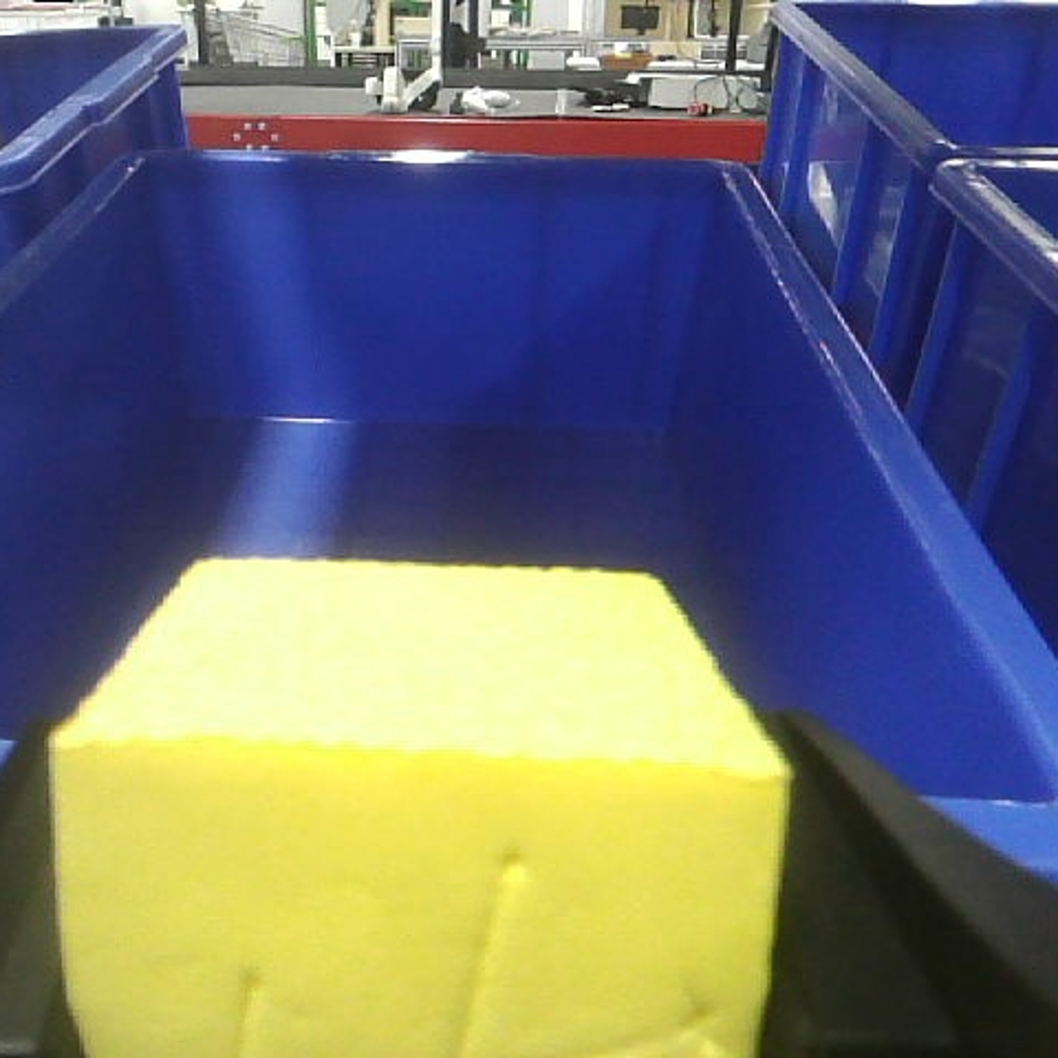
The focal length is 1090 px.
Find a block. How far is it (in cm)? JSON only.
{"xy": [386, 810], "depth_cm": 7.4}
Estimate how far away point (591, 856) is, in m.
0.08
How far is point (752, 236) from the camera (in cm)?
53.4
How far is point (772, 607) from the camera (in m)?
0.46
